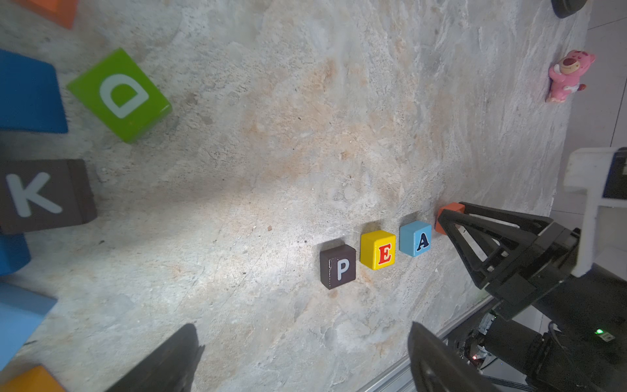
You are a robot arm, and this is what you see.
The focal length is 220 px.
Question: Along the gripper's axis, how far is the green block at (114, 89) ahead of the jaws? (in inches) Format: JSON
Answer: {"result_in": 2.1}

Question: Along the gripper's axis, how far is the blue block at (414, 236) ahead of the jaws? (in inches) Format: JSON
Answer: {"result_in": 5.1}

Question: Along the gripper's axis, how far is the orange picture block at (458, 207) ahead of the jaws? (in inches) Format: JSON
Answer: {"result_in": 6.9}

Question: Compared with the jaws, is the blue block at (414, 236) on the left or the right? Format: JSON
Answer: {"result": "right"}

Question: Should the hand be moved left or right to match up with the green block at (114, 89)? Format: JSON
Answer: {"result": "left"}

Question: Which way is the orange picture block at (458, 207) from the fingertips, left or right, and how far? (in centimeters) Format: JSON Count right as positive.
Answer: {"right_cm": 18.8}

